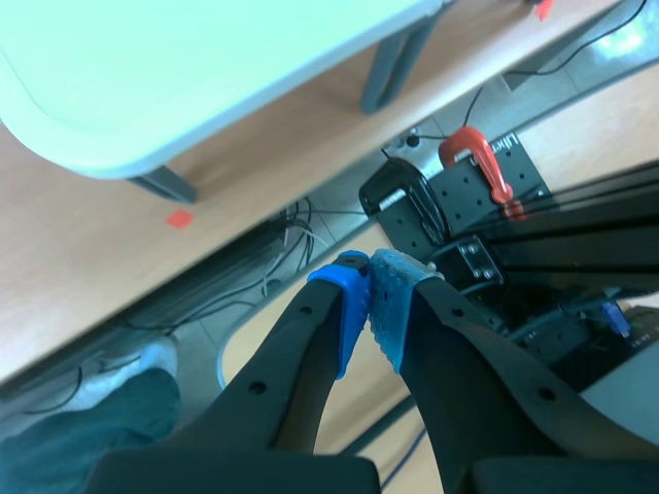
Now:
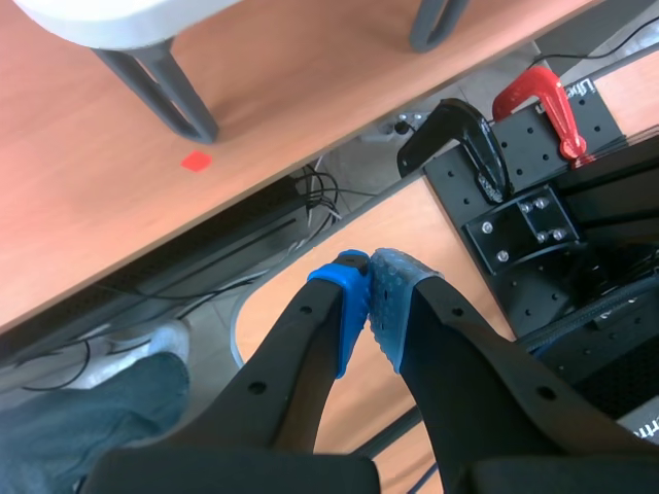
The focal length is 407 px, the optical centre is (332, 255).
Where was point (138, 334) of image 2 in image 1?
[128, 352]
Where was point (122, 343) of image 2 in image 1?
[112, 361]
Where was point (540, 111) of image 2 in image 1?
[473, 163]
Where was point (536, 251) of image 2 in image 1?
[474, 285]
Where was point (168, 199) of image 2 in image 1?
[156, 252]
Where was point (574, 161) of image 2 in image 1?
[503, 205]
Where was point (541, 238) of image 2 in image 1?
[476, 275]
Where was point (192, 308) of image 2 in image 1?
[179, 323]
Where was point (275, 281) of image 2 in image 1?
[254, 320]
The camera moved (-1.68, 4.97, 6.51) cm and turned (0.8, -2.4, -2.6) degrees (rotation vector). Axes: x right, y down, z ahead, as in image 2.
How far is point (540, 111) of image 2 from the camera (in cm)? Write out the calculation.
Match in image 1: (473, 163)
Lens distortion: small
With the camera's turn undone = (473, 163) rotated by (-0.8, 2.4, 2.6) degrees = (496, 175)
Shift in y = 175 − 111 = 64 px
Pixels from centre = 175 − 255 = -80 px
Depth = (focal length × move down − pixels from centre × move ahead) / shift = (407 × 4.97 − (-80) × 6.51) / 64 = (2022.79 − (-520.8)) / 64 = 2543.59 / 64 = 39.7 cm
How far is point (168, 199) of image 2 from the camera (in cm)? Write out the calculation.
Match in image 1: (156, 252)
Lens distortion: small
With the camera's turn undone = (156, 252) rotated by (-0.8, 2.4, 2.6) degrees = (176, 250)
Shift in y = 250 − 199 = 51 px
Pixels from centre = 250 − 255 = -5 px
Depth = (focal length × move down − pixels from centre × move ahead) / shift = (407 × 4.97 − (-5) × 6.51) / 51 = (2022.79 − (-32.55)) / 51 = 2055.34 / 51 = 40.3 cm
